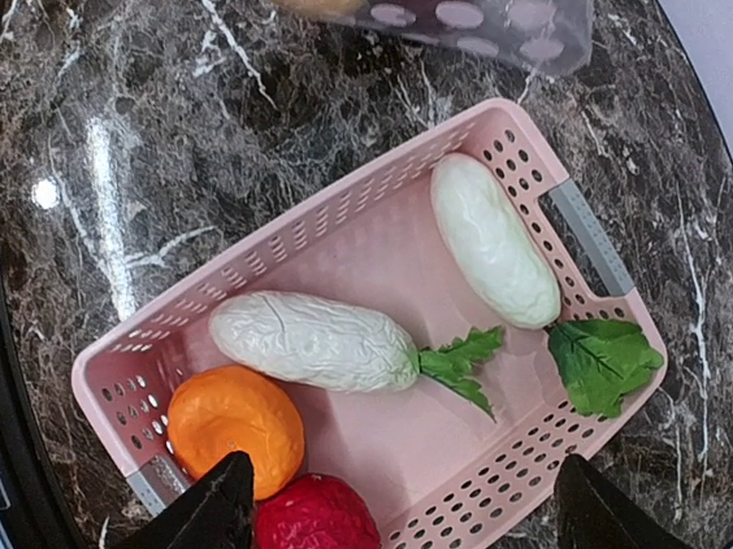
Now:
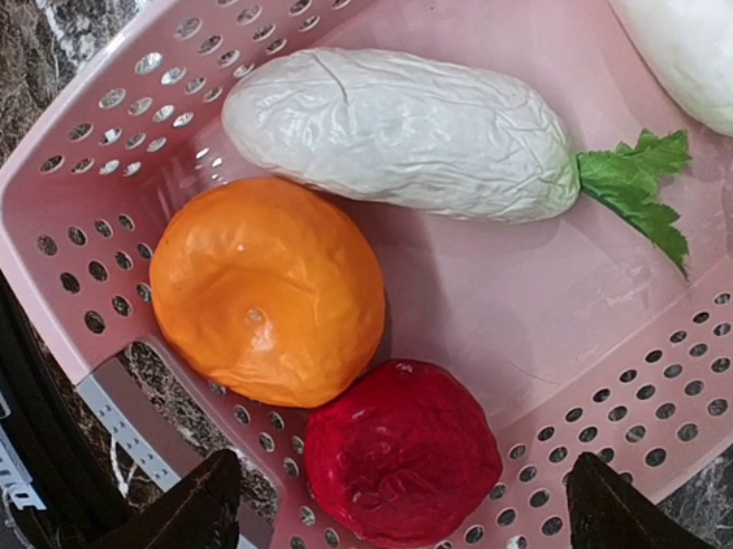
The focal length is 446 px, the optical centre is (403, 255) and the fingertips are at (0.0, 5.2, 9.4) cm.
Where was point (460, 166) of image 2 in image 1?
[344, 367]
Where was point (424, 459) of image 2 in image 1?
[328, 526]
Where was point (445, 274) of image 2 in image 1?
[341, 423]
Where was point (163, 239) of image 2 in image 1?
[178, 398]
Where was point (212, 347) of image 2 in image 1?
[204, 460]
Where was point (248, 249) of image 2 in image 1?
[231, 408]
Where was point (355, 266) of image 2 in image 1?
[288, 419]
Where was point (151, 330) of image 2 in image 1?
[162, 448]
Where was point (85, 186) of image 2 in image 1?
[121, 358]
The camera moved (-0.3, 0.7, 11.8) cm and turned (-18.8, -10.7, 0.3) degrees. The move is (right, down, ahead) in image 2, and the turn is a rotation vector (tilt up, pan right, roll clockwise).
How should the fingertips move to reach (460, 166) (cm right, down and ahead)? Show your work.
Match in image 1: (344, 367)
Lens distortion: too large to triangulate
Depth ≈ 12.9 cm
Right of the camera = (x − centre x) × depth / focal length = (460 − 403) × 12.9 / 446 = 1.6 cm
Down from the camera = (y − centre y) × depth / focal length = (166 − 255) × 12.9 / 446 = -2.6 cm
From the fingertips = (right, down, depth) − fingertips = (1.6, -2.6, 12.9) − (0.0, 5.2, 9.4) = (1.6, -7.8, 3.5) cm
Between the fingers? no
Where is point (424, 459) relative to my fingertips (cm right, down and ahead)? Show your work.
Match in image 1: (328, 526)
Lens distortion: too large to triangulate
Depth ≈ 13.1 cm
Right of the camera ≈ 0.6 cm
Down from the camera ≈ 6.5 cm
From the fingertips = (right, down, depth) − fingertips = (0.6, 6.5, 13.1) − (0.0, 5.2, 9.4) = (0.6, 1.3, 3.7) cm
Between the fingers? no
